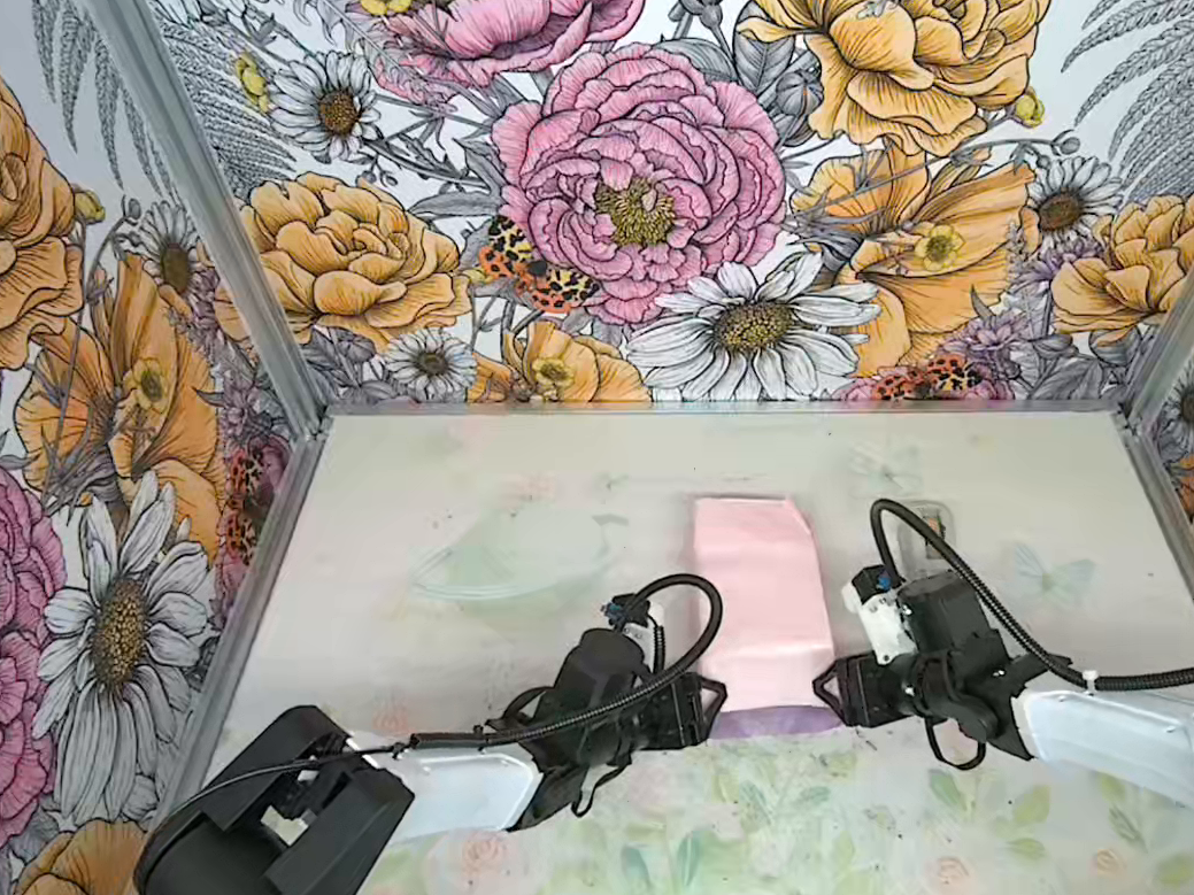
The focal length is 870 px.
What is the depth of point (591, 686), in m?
0.70
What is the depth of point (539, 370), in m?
1.25
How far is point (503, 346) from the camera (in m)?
1.21
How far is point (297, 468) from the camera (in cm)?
124.9
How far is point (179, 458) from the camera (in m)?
0.97
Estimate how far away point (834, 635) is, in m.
0.92
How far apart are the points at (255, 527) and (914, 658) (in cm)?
85.3
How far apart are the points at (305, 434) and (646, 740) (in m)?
0.77
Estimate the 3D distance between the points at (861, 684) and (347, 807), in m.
0.49
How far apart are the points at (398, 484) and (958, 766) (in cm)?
78.4
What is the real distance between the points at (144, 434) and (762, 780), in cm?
73.6
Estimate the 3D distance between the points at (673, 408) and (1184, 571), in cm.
70.9
